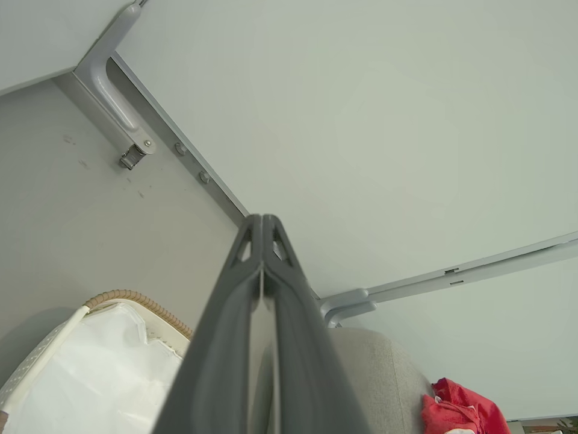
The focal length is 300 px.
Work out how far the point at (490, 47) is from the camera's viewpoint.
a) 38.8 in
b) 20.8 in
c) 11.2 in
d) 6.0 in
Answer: b
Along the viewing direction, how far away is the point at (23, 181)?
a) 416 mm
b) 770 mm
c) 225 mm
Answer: a
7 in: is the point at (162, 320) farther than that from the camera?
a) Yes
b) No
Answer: a
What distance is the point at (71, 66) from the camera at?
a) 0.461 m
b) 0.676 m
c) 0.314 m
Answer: a
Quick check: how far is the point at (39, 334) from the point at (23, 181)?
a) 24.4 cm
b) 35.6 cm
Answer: a
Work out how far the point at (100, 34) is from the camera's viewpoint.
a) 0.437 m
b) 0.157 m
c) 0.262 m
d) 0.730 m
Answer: a
